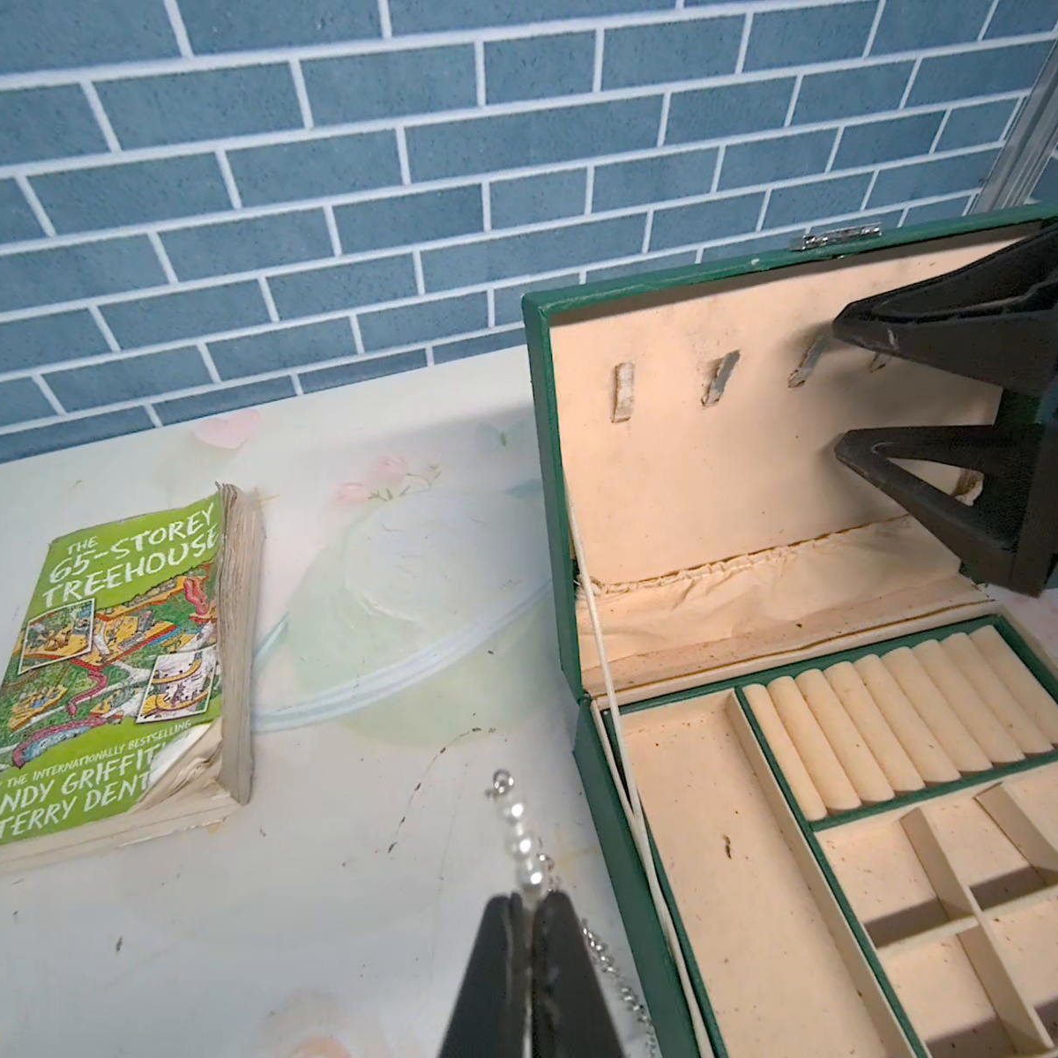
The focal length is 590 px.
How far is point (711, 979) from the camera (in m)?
0.223
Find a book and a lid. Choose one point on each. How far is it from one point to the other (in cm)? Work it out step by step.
Book: pixel (115, 755), depth ≈ 29.0 cm
Lid: pixel (750, 556), depth ≈ 28.3 cm
Difference in the image plane ≈ 32.1 cm
Depth difference = 29.0 − 28.3 = 0.7 cm
Straight-line distance = √(difference in the image plane² + depth difference²) = √(32.1² + 0.7²) = 32.1 cm
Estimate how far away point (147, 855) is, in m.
0.295
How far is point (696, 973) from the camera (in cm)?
20.7
